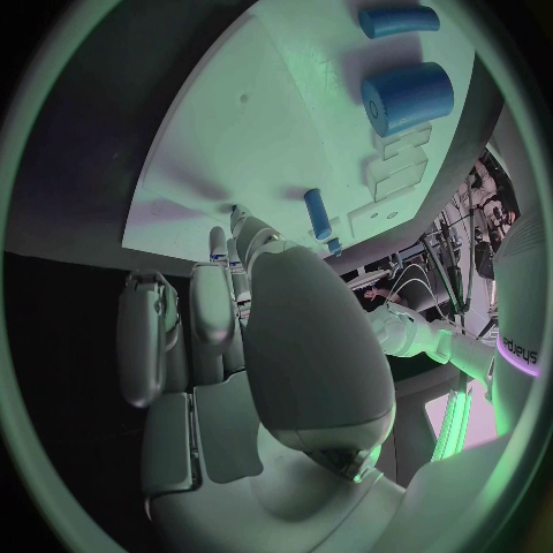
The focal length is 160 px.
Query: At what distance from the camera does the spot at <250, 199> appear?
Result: 14.6cm
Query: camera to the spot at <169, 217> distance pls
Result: 13.3cm
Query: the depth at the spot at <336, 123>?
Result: 8.9cm
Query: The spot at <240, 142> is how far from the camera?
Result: 9.1cm
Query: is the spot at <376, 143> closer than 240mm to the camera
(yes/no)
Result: yes
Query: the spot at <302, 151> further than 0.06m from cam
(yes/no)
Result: yes
